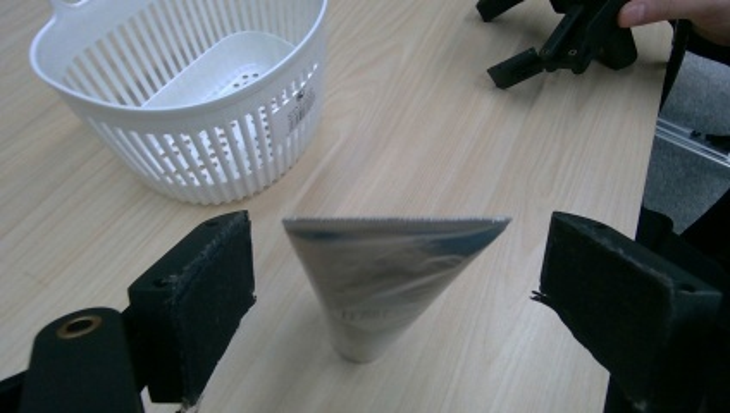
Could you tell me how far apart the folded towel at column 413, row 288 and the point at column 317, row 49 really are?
folded towel not visible
